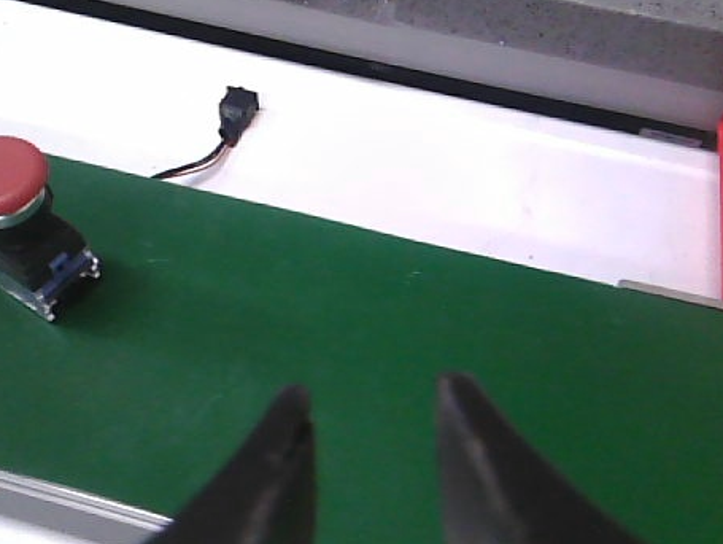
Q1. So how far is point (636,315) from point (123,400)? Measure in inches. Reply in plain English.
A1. Estimated: 8.6 inches.

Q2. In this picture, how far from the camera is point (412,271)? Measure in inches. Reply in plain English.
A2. 13.9 inches, roughly.

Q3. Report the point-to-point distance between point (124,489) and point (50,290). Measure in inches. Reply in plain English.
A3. I'd say 3.3 inches.

